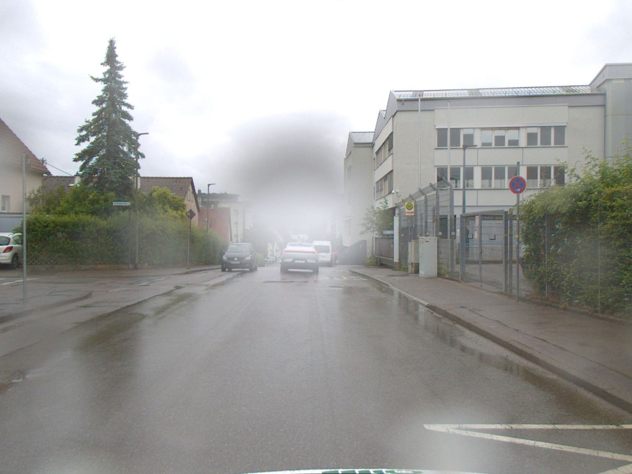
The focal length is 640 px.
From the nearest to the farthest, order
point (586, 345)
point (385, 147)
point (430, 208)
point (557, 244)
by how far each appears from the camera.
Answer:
point (586, 345) < point (557, 244) < point (430, 208) < point (385, 147)

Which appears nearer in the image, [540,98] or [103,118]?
[103,118]

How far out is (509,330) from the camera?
10081 millimetres

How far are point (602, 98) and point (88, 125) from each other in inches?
1611

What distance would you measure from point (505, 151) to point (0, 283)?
139ft

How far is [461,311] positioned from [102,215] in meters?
23.1

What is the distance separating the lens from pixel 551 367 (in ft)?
25.0

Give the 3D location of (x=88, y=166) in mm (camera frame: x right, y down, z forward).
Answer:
(-11781, -3485, 33478)

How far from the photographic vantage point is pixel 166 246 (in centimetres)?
3499

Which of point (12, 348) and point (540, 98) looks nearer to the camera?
point (12, 348)

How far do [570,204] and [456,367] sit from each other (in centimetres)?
549

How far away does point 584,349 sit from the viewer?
27.1 feet

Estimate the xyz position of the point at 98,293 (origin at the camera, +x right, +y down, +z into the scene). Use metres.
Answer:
(-6.15, 1.53, 18.32)

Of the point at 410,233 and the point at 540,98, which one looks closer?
the point at 410,233

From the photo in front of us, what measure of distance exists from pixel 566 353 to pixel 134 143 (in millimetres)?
29175

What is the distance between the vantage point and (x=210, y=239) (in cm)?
5008

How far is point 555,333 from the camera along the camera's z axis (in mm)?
9647

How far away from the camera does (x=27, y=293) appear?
579 inches

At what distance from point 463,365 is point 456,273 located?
49.3 feet

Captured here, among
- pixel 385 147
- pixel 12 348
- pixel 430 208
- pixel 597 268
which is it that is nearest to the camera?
pixel 12 348

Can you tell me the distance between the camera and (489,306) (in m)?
14.1

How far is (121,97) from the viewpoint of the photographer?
109ft

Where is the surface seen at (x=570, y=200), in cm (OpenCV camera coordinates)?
(476, -66, 1176)
